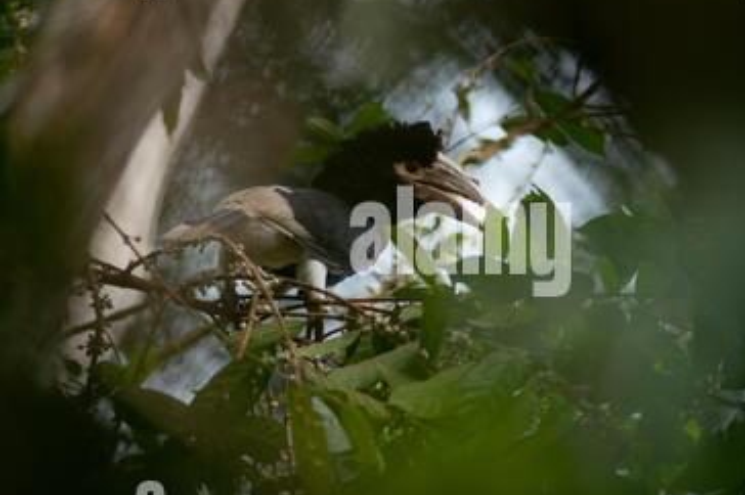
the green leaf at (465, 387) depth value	1.224 m
